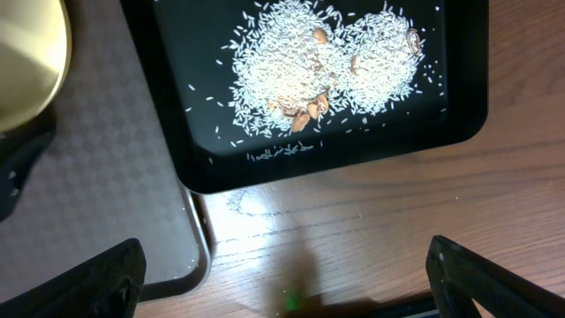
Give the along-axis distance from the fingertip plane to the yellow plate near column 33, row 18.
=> Around 18.9 centimeters forward.
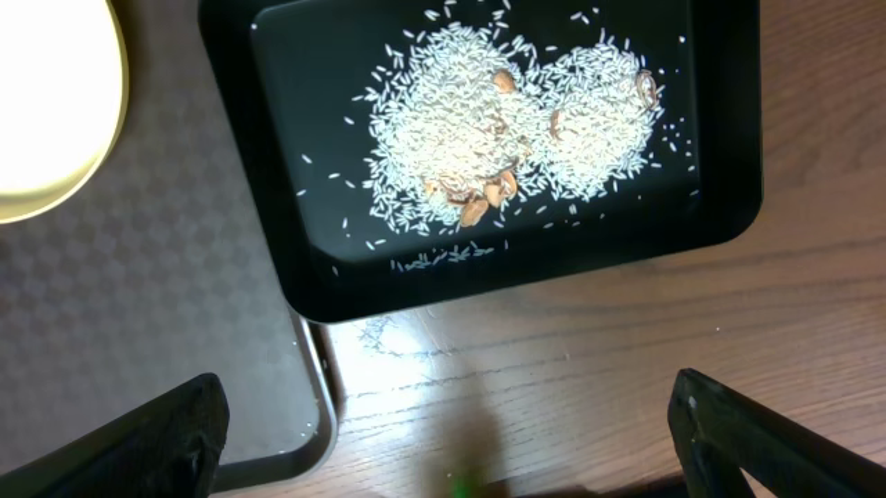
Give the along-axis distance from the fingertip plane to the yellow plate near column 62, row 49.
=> Around 19.6 centimeters forward.
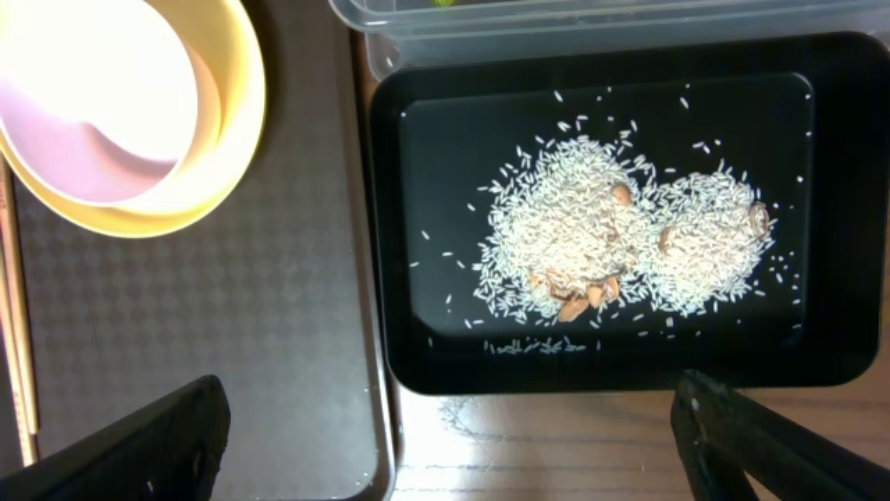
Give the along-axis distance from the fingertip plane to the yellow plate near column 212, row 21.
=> Around 23.9 centimeters forward.
